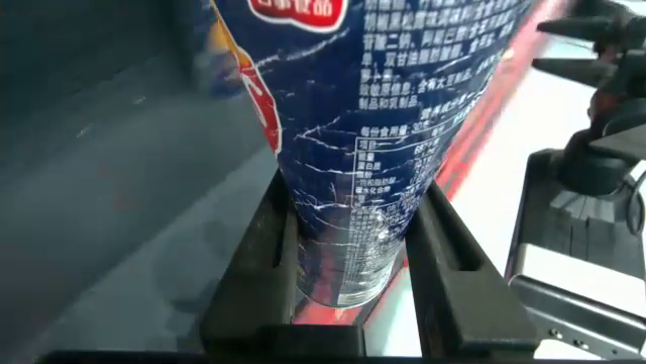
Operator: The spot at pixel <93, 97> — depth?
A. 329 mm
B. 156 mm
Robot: A
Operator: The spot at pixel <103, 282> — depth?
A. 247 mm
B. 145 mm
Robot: A
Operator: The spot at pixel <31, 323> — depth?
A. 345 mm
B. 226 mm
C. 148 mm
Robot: B
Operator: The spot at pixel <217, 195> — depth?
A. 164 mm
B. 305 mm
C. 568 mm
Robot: B
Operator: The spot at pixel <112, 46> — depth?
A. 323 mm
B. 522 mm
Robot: A
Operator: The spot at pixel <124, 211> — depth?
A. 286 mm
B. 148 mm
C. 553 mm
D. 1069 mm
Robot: A
